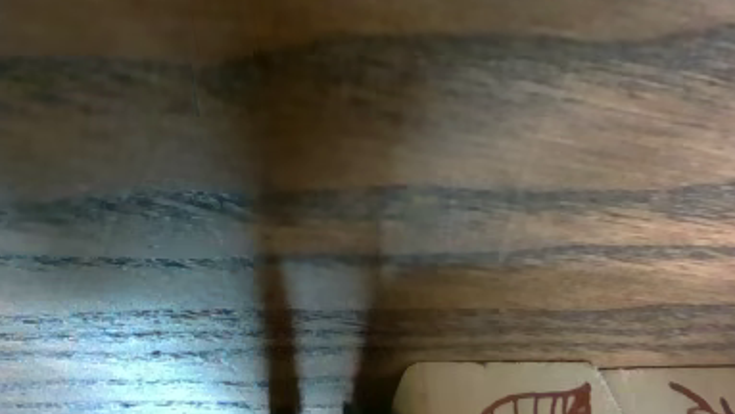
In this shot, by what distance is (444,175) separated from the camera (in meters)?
0.069

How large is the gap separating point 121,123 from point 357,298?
36mm

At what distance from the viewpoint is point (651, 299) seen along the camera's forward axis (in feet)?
0.291

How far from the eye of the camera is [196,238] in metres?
0.069

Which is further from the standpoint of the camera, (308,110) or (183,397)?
(183,397)

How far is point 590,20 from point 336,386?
58mm

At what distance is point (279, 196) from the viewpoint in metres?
0.068

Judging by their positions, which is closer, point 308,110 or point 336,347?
point 308,110

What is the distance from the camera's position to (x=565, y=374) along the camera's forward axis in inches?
3.70

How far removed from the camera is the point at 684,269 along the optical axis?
86mm

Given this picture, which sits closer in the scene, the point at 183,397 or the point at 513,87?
the point at 513,87

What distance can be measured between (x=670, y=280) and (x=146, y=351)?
0.231 feet

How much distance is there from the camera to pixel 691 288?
0.088 meters

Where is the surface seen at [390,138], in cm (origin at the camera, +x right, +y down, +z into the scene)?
(0.2, -0.7, 6.5)

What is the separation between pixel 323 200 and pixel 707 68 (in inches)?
1.64

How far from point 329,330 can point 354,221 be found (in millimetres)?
19

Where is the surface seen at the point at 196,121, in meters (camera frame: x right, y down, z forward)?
(-0.017, -0.008, 0.060)

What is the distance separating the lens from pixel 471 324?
0.283 ft

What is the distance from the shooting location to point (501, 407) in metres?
0.088

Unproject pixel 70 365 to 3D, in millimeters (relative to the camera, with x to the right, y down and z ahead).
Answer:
(-39, 21, 79)
